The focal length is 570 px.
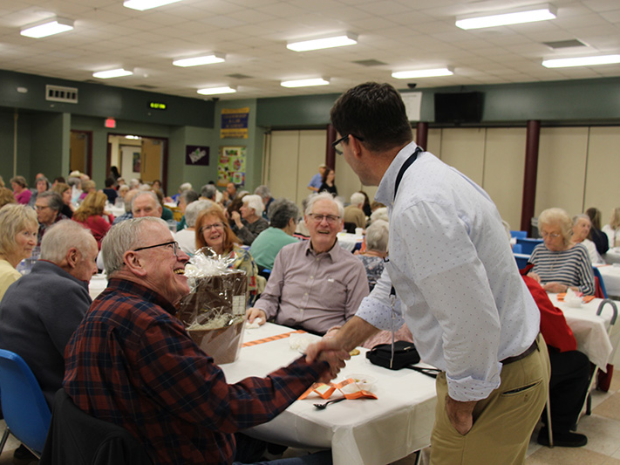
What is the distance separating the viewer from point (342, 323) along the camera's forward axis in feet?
11.2

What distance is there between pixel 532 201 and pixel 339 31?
5814 mm

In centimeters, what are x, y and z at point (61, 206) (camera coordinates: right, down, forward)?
(-241, -25, 548)

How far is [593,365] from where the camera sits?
3.87 metres

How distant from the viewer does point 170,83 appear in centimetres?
1365

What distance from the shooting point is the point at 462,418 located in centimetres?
159

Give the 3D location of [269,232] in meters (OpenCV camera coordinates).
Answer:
(-0.33, 0.00, 4.69)

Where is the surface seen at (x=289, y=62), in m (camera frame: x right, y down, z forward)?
(-0.37, -3.08, 10.37)

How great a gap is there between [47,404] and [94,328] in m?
1.00

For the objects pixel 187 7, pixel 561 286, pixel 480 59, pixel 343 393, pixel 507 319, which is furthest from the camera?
pixel 480 59

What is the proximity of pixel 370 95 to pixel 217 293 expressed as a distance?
1010 millimetres

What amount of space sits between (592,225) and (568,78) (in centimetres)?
465

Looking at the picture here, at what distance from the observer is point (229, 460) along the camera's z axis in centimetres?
163

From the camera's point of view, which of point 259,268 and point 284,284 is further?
point 259,268

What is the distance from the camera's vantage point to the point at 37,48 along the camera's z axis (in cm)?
1016

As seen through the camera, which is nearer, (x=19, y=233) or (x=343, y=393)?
(x=343, y=393)

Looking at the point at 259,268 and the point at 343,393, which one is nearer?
the point at 343,393

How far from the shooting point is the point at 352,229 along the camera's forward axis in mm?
8849

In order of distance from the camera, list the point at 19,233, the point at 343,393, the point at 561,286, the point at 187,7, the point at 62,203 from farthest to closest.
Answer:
the point at 187,7 > the point at 62,203 > the point at 561,286 > the point at 19,233 > the point at 343,393

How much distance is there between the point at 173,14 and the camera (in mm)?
7482

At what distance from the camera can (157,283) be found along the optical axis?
170 centimetres

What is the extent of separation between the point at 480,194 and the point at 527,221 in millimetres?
10730

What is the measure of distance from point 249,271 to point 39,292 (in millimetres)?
1633
